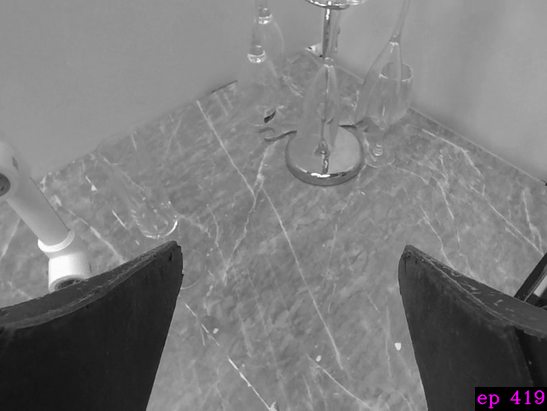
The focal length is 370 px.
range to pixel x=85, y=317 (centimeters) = 8.7
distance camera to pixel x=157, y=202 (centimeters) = 64.5
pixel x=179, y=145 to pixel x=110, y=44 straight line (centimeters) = 20.3
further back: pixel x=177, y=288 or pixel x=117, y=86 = pixel x=117, y=86
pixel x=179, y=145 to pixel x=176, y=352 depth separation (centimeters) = 24.8
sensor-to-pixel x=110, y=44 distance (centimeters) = 65.4
